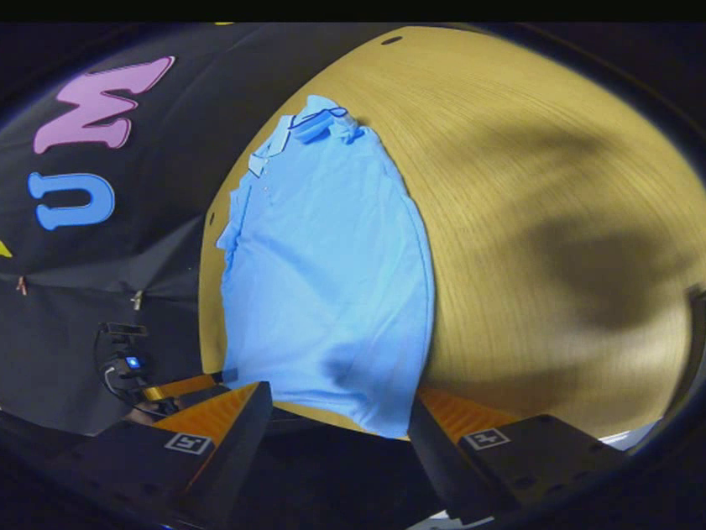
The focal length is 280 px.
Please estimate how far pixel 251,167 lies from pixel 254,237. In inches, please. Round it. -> 7in
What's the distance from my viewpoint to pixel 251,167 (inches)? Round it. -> 19in
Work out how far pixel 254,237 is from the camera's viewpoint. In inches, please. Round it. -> 16in
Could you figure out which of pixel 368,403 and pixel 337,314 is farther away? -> pixel 337,314
